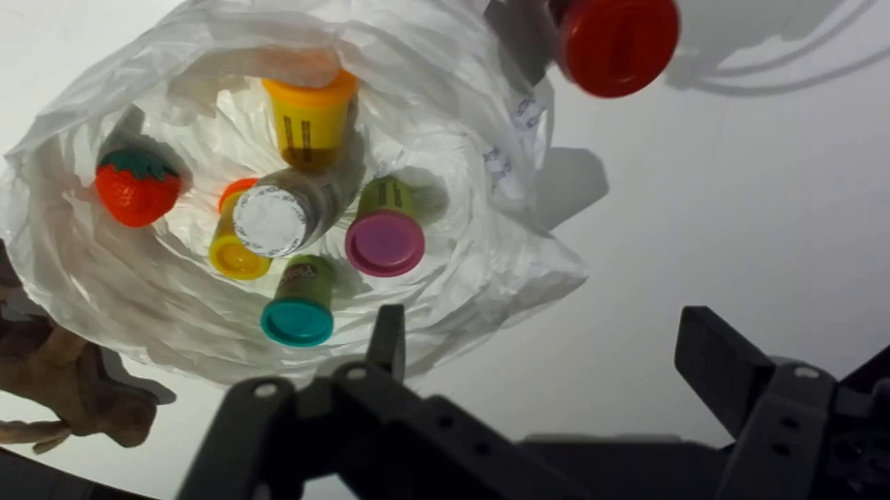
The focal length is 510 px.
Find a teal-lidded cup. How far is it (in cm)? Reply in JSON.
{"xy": [297, 323], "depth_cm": 36.7}
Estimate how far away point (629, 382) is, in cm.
54.0
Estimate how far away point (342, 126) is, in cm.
29.4
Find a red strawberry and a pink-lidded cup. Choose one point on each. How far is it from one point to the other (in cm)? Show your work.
Red strawberry: pixel (138, 192), depth ≈ 30.4 cm
Pink-lidded cup: pixel (385, 242), depth ≈ 32.3 cm
Gap in the image plane ≈ 14.8 cm
Depth gap = 32.3 − 30.4 = 1.9 cm
Distance = √(gap in the image plane² + depth gap²) = √(14.8² + 1.9²) = 14.9 cm
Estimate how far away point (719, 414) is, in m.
0.135
